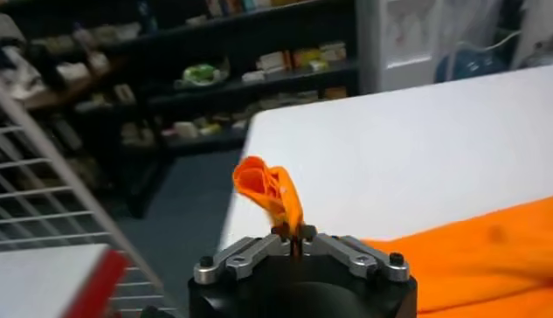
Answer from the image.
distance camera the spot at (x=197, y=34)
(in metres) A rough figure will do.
1.84 metres
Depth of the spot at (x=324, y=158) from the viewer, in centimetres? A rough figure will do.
49 centimetres
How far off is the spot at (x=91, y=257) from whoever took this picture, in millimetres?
442 millimetres
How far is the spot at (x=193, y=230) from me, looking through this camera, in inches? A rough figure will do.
61 inches
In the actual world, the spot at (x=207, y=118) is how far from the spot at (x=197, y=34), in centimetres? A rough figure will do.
55 centimetres
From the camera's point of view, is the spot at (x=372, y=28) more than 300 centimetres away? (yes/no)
no
